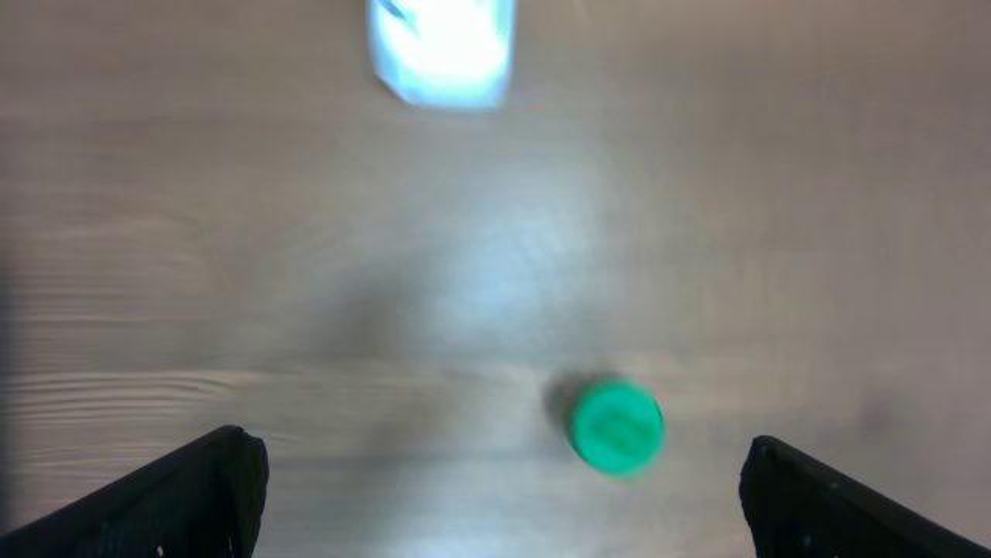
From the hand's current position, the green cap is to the right.
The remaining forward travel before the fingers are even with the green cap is 21 cm.
